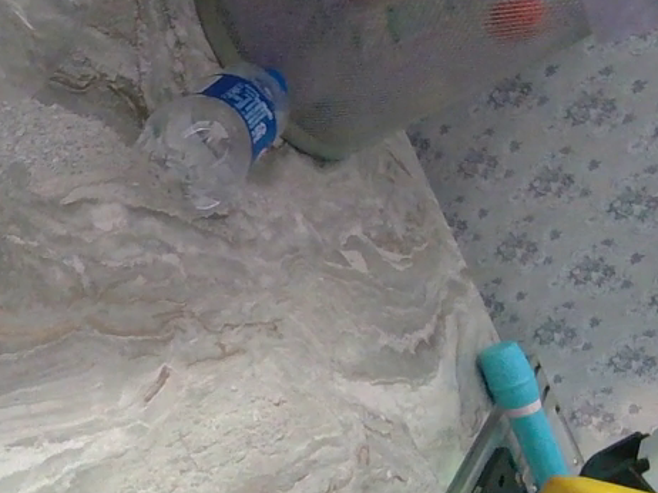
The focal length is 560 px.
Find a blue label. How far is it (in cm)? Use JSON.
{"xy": [234, 90], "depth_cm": 32.0}
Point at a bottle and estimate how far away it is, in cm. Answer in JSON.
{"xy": [208, 136], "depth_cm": 31.7}
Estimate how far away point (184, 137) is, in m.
0.321
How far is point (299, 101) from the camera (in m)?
0.409
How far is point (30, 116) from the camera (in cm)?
28.2
